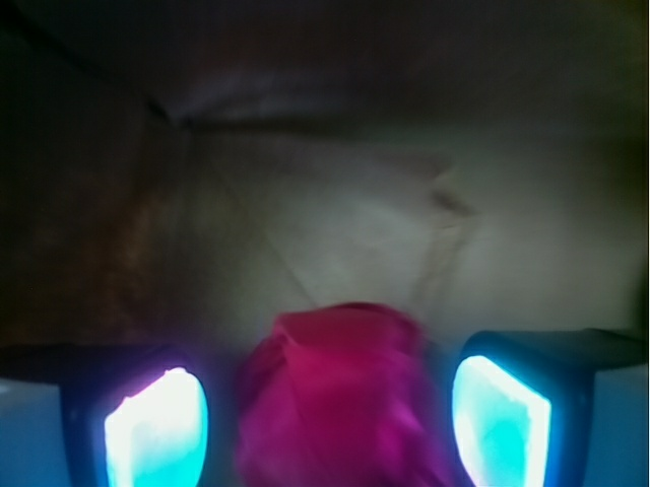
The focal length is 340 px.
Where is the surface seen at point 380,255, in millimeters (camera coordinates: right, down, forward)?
(24, 2, 114)

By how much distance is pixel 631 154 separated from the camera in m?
0.10

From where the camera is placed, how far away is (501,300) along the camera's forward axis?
0.11 meters

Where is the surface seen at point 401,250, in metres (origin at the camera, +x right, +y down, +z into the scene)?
(0.031, 0.001, 0.113)

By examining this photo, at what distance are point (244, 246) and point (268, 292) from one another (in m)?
0.02

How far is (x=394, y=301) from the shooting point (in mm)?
112

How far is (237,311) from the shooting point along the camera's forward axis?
120 mm

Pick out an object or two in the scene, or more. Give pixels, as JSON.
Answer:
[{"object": "red paper", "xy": [341, 396]}]

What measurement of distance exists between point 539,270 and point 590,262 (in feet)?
0.06

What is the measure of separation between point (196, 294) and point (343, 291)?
54mm

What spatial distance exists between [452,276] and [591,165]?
6.0cm

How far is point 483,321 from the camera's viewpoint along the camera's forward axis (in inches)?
4.28

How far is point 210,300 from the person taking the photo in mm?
121

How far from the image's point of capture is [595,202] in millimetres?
105

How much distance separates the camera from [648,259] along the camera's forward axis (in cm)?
10.1
